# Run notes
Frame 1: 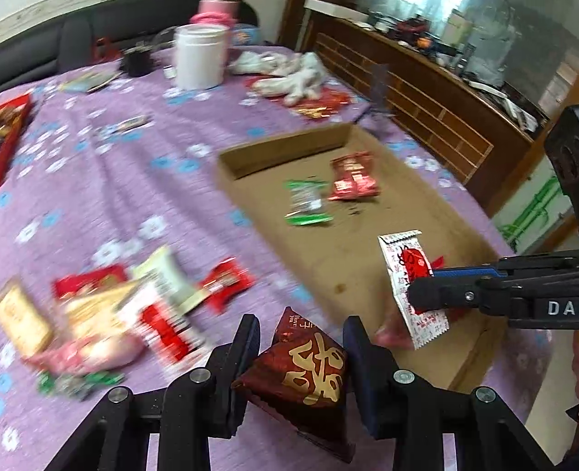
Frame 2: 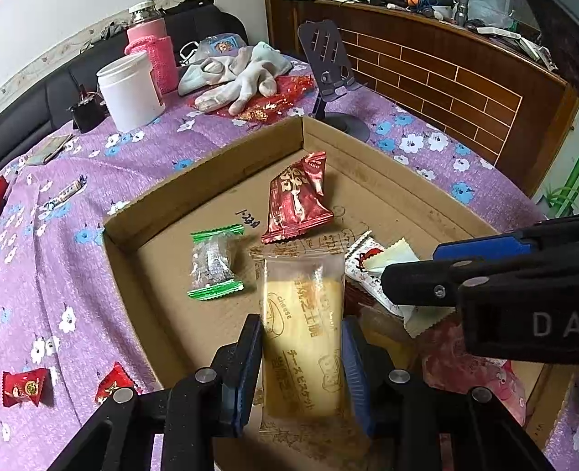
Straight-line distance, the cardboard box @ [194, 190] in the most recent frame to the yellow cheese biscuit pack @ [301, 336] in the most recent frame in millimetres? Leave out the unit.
162

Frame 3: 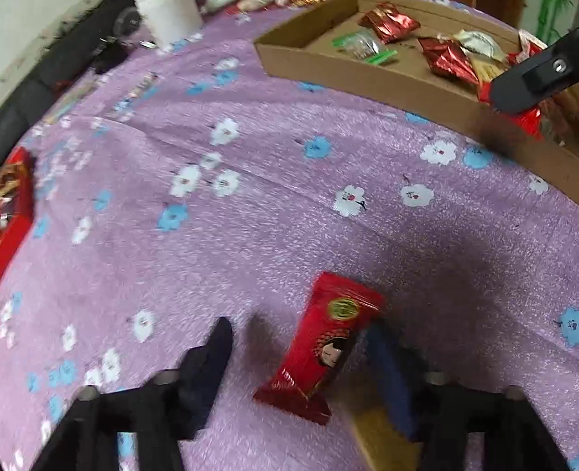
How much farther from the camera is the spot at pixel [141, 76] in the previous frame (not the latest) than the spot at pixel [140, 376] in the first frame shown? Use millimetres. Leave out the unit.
148

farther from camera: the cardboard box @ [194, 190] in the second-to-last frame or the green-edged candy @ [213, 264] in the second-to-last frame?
cardboard box

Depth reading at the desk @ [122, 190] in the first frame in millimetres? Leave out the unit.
249

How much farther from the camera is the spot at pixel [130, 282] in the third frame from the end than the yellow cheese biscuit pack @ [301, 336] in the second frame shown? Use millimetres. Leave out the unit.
67

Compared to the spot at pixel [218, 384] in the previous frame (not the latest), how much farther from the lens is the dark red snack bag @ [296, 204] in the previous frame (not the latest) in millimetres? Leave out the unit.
122

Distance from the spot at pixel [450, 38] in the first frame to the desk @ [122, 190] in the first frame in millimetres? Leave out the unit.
1229

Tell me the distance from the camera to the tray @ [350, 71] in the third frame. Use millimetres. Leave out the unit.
177

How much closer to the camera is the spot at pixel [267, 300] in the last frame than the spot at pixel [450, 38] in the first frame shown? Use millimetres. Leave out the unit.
641

